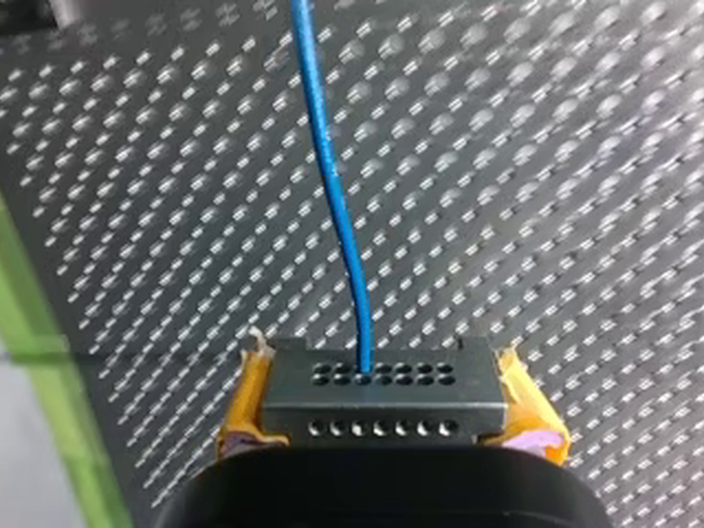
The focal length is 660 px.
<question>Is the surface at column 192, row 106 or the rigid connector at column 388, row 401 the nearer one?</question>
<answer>Comparing how far the surface at column 192, row 106 and the rigid connector at column 388, row 401 are from the camera, the nearer is the rigid connector at column 388, row 401.</answer>
